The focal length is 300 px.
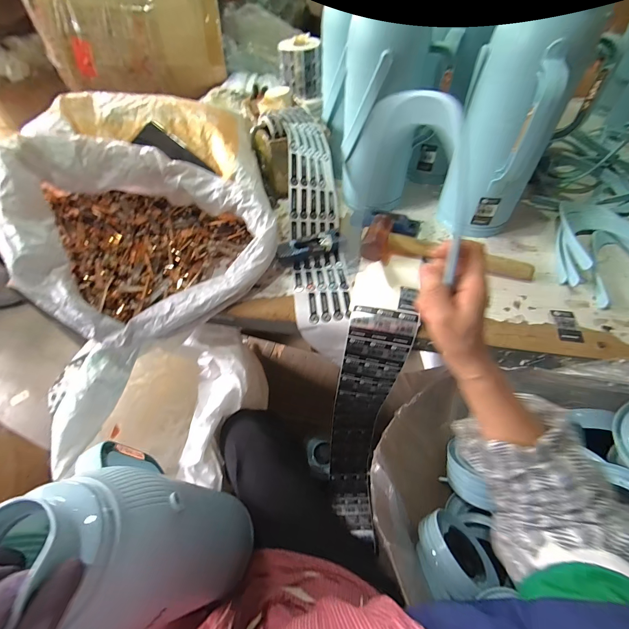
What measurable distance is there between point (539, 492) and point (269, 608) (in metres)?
0.351

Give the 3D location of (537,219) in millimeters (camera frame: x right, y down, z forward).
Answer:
(465, -197, 631)

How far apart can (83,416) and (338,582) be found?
0.456 meters

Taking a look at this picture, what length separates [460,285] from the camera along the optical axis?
266 millimetres

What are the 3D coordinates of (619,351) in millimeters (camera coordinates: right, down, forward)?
(439, 53, 435)

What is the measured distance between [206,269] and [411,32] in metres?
0.478

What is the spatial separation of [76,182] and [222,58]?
2.855ft

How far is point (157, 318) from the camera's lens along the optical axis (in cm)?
47.3

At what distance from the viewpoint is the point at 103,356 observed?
0.519m

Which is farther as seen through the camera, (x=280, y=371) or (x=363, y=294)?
(x=280, y=371)

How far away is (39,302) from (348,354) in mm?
475

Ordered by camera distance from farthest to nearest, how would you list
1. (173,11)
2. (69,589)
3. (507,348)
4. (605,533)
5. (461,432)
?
(173,11) → (507,348) → (461,432) → (605,533) → (69,589)

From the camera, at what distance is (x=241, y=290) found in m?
0.495

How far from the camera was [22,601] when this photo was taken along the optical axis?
0.165m

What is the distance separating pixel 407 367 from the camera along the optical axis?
3.118ft

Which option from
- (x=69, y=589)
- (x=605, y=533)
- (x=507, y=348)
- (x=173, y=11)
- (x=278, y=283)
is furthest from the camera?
(x=173, y=11)

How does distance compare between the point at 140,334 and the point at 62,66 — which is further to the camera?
the point at 62,66

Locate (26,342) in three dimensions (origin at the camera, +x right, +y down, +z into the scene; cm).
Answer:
(-129.9, 12.6, 136.2)

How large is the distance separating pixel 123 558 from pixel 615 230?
845 millimetres

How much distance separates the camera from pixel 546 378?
1.613 ft

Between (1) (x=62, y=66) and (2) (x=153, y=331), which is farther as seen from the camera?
(1) (x=62, y=66)

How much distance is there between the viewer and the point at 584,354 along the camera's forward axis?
1.438ft

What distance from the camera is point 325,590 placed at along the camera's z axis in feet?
1.231
